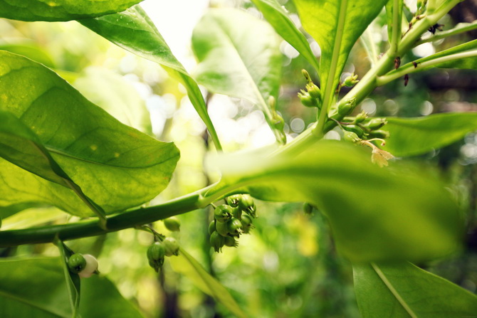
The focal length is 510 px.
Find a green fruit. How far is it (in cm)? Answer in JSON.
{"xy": [156, 255], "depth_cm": 22.6}
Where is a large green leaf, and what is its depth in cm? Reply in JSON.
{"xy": [358, 198], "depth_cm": 13.4}
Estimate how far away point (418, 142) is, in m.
0.24
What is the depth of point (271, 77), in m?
0.27
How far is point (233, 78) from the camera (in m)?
0.26
